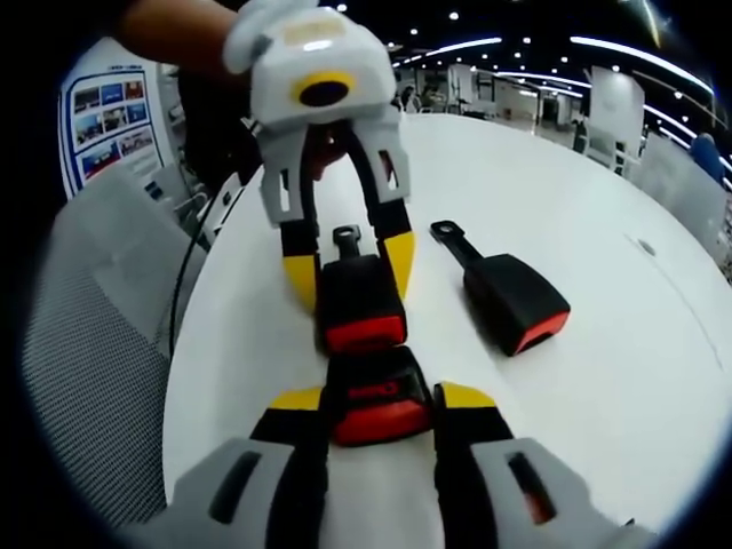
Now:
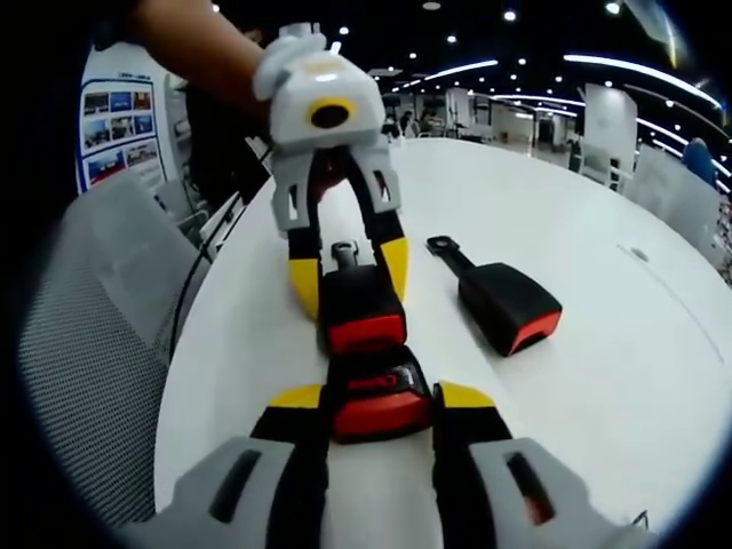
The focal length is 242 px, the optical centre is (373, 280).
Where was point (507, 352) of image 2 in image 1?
[512, 352]
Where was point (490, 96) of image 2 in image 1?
[493, 73]
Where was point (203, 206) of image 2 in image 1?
[200, 189]
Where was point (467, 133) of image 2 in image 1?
[469, 109]
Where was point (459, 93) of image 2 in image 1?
[461, 69]
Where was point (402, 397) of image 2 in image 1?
[402, 403]
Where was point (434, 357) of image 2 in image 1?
[435, 355]
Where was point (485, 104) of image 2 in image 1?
[488, 81]
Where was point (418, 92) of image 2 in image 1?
[419, 67]
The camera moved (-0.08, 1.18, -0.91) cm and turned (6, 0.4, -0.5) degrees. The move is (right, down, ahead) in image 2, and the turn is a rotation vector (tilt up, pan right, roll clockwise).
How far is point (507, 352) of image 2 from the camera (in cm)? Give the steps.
In image 1: (512, 352)
Lens distortion: too large to triangulate
Depth by eye: about 12.8 cm
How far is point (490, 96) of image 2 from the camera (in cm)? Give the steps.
In image 1: (493, 73)
Lens distortion: too large to triangulate
Depth by eye: about 410.7 cm
